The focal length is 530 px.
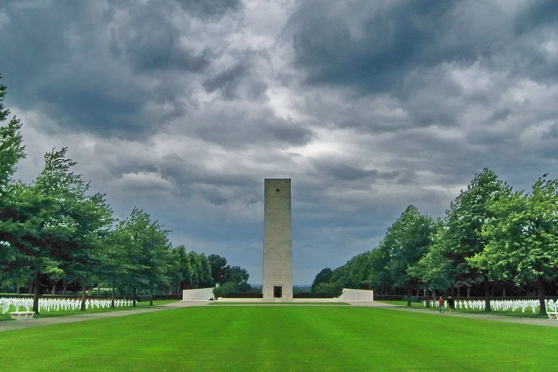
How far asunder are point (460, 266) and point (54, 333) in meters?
31.3

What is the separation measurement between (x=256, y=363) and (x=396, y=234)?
156 ft

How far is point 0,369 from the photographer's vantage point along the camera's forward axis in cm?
1139

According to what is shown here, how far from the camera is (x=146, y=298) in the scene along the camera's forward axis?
2788 inches

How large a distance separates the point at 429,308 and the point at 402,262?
209 inches

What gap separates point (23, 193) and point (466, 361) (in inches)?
978

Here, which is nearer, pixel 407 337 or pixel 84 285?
pixel 407 337

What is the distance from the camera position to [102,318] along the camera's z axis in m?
31.2

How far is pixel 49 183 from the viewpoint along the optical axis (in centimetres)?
3556

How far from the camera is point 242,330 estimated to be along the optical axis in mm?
21766

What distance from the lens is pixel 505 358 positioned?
13.3 metres

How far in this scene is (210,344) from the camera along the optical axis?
16.4m

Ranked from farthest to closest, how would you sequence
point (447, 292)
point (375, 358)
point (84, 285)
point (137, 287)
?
1. point (447, 292)
2. point (137, 287)
3. point (84, 285)
4. point (375, 358)

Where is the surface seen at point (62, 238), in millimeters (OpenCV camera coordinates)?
(-12620, 3056, 31156)

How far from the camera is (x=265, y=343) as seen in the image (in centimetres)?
1673

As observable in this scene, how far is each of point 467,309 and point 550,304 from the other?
26.0ft

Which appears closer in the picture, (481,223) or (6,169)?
(6,169)

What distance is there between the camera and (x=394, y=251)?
5803cm

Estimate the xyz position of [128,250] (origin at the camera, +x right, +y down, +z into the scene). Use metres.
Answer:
(-13.63, 5.84, 48.44)

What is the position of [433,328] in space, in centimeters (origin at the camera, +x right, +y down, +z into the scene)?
(683, 629, 2359)

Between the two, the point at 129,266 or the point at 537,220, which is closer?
the point at 537,220

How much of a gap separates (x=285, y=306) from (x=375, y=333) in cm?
3415

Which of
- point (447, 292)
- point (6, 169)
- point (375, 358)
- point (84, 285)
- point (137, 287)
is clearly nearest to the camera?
point (375, 358)
